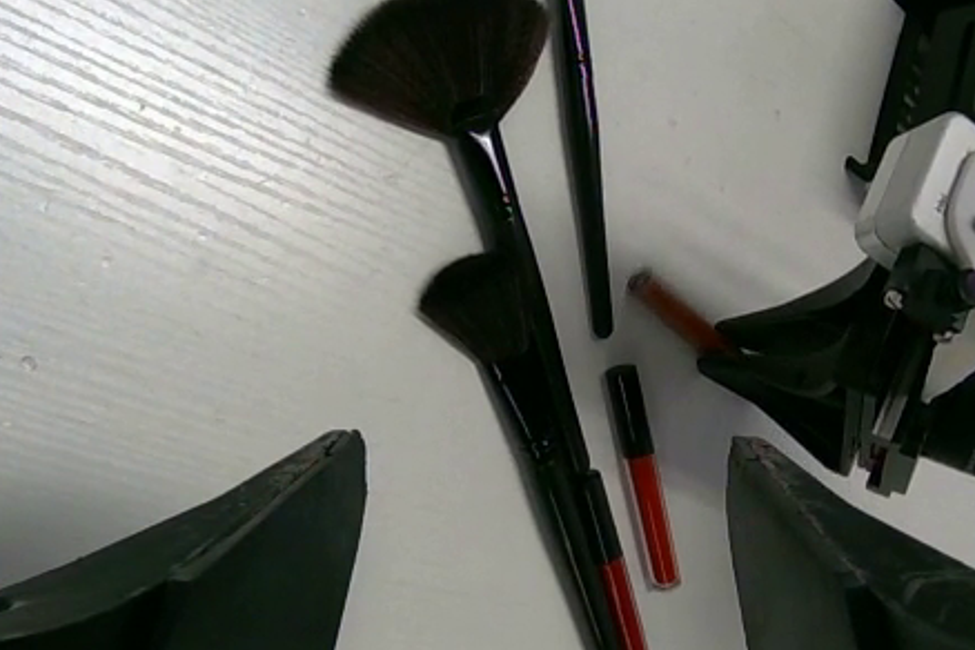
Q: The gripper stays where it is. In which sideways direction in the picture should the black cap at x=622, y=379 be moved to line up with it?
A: left
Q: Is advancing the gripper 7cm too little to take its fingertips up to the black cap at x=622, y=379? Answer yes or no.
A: yes
